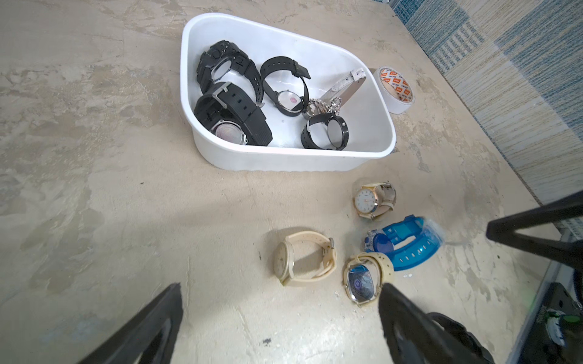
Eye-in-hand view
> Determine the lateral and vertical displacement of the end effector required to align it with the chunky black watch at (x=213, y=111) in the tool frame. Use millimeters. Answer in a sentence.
The alignment correction needed for the chunky black watch at (x=213, y=111) in gripper coordinates is 65 millimeters to the left and 52 millimeters up.
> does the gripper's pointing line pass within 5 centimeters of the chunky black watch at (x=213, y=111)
No
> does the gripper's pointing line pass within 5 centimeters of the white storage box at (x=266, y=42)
No
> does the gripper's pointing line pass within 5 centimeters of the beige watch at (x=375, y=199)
No
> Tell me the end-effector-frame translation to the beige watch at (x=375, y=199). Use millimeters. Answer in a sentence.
Using the gripper's own axes, the move from the fingertips to the beige watch at (x=375, y=199) is 112 millimeters to the right, 44 millimeters down and 143 millimeters forward.
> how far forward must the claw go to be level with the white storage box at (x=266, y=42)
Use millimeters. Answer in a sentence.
Looking down the gripper's axis, the fingertips are behind the white storage box at (x=266, y=42) by 234 millimeters.
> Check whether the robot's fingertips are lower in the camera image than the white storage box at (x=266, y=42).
Yes.
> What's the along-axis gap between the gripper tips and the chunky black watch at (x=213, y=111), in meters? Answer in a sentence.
Counting only the direction the gripper points, the chunky black watch at (x=213, y=111) is ahead of the jaw tips by 0.137 meters.
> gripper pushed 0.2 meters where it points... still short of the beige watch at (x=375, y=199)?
No
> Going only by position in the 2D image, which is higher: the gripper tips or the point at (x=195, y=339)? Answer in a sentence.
The gripper tips are higher in the 2D image.
